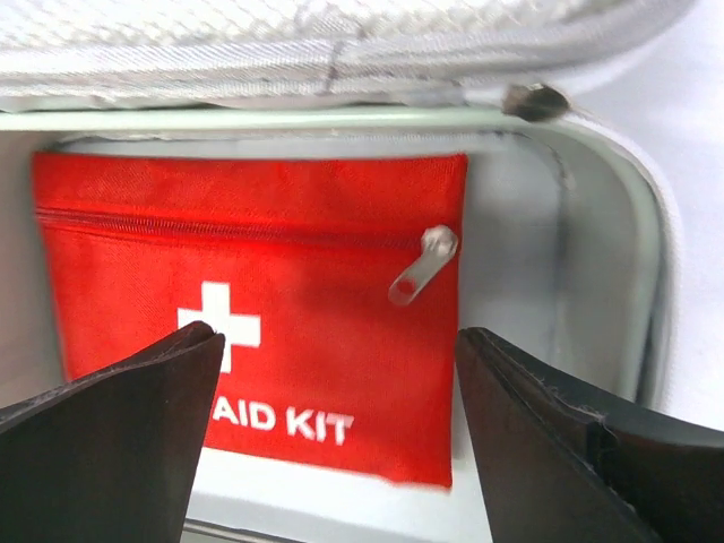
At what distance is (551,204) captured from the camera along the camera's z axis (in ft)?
0.589

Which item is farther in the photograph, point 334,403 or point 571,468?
point 334,403

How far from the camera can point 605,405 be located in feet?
0.270

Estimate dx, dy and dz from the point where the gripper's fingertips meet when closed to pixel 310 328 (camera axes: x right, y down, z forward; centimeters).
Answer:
(-1.2, 0.4, 3.8)

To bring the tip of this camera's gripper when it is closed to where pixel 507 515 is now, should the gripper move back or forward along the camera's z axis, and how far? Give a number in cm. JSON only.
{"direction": "back", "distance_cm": 4.5}

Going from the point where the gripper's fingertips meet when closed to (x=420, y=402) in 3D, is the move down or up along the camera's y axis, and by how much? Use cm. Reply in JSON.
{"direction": "down", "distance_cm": 3.3}

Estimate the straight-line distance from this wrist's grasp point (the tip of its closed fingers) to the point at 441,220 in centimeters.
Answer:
5.6

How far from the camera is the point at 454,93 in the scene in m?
0.101

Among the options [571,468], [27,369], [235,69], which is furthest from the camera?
[27,369]

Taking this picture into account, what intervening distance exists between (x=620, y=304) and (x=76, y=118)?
15.3cm

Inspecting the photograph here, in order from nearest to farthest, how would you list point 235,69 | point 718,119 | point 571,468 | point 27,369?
point 571,468, point 235,69, point 718,119, point 27,369

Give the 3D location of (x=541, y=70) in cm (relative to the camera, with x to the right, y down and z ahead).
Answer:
(3.4, -3.8, 9.4)

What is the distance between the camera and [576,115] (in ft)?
0.337

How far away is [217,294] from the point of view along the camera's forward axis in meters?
0.191

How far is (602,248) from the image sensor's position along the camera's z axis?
154 millimetres

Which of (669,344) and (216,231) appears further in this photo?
(216,231)

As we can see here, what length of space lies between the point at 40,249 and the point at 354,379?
162 millimetres

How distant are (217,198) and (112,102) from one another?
70 mm

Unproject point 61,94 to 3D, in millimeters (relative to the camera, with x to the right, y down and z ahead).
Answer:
(-73, -43, 115)

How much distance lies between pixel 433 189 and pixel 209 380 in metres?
0.097

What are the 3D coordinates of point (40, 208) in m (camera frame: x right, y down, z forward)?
(-0.137, -0.027, 0.201)

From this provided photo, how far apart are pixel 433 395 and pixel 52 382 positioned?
191mm

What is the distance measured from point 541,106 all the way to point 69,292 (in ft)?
0.659

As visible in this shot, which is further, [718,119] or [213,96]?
[718,119]

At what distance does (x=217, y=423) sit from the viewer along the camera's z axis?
20.9 cm

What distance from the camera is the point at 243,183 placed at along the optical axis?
184 millimetres

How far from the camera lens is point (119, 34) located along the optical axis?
108mm
